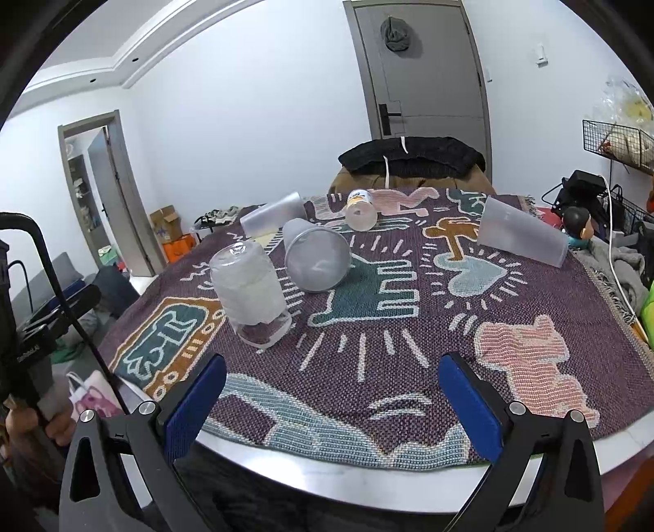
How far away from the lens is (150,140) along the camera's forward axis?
1820mm

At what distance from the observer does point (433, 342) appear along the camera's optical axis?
22.7 centimetres

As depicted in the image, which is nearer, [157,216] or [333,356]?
[333,356]

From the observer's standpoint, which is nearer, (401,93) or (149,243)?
(401,93)

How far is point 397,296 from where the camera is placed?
0.987ft

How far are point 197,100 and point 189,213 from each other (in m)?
1.170

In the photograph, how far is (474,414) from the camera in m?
0.070

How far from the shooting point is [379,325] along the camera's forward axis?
260 mm

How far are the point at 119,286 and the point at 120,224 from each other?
74.25 inches

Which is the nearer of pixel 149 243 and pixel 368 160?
pixel 368 160

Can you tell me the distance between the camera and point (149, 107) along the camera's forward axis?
5.231 feet

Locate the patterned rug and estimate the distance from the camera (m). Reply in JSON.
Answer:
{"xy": [511, 368], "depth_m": 0.175}

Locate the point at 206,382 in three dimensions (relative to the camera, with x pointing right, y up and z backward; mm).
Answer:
(-50, -40, -86)

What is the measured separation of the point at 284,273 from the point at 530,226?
39.8 cm

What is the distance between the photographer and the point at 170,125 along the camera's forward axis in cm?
171.6

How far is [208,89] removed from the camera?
1493 millimetres

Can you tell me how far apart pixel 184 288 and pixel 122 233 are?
3066mm

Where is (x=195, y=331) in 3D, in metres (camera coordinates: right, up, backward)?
(-0.187, -0.069, -0.307)
